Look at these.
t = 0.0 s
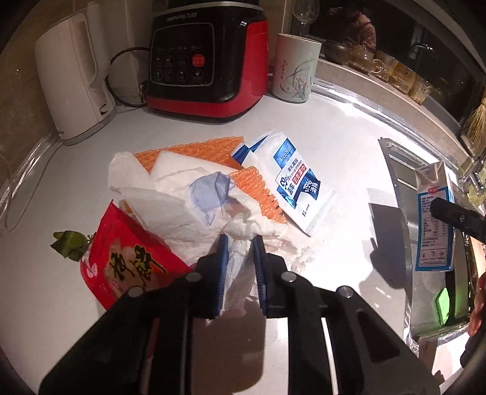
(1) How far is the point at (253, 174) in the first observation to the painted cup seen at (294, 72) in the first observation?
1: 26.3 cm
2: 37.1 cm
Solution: 1
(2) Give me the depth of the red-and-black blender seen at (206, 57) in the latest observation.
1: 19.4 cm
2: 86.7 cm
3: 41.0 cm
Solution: 1
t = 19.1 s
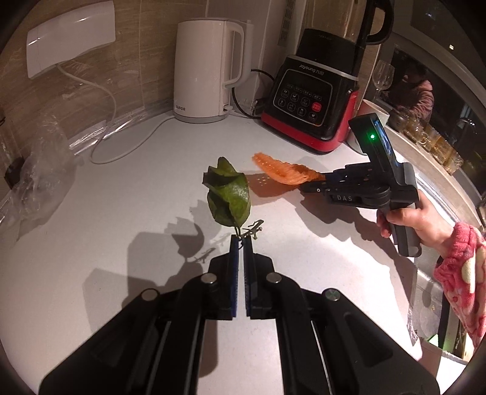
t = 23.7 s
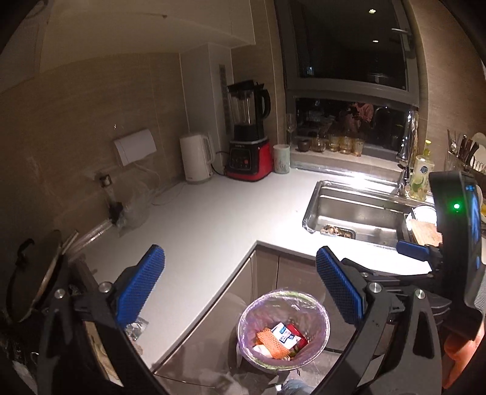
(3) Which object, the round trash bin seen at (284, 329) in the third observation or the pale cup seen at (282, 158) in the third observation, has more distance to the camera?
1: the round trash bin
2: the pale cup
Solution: 2
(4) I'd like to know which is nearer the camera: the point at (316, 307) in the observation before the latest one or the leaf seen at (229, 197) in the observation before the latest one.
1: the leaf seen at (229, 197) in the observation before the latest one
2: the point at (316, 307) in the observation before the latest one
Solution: 2
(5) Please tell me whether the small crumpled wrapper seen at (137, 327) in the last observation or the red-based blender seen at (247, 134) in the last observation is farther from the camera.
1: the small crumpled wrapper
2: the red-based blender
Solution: 2
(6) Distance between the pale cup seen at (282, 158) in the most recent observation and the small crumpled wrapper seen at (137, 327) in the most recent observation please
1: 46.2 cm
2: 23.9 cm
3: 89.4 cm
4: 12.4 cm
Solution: 3
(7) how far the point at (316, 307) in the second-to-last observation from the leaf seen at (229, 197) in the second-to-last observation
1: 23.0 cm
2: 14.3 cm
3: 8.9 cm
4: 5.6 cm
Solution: 3
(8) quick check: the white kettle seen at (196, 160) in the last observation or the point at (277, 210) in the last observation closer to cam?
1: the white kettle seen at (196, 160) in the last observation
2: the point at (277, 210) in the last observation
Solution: 2
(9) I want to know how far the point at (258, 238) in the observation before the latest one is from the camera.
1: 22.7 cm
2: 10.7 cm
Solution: 1
